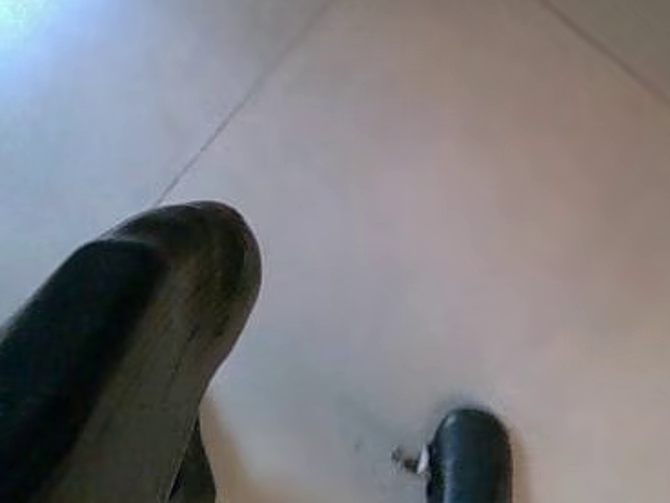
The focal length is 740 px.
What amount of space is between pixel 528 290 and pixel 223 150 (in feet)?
1.037

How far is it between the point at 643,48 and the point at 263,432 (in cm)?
49.0

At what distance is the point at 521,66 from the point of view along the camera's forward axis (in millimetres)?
643

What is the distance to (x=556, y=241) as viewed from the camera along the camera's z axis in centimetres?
64.4

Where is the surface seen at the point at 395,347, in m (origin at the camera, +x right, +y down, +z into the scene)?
(0.056, 0.085, 0.674)

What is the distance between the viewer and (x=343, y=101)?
68.7cm

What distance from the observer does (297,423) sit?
700mm

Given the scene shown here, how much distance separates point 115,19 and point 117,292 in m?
0.744

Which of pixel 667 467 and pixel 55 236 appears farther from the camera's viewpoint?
pixel 55 236

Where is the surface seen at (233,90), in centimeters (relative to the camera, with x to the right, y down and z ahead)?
(-9.6, -15.5, 71.5)

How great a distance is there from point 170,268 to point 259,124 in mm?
646

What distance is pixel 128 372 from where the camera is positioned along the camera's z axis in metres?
0.070

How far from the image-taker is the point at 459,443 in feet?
2.055

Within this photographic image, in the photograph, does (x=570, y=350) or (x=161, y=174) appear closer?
(x=570, y=350)

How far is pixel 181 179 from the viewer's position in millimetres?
729

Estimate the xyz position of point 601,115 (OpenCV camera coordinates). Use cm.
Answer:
(23.8, -12.0, 62.8)

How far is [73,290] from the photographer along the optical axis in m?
0.073

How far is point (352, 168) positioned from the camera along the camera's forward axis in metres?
0.686

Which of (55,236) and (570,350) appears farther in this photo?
(55,236)

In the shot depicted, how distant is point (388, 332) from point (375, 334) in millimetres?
12

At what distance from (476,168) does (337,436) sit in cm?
27.2
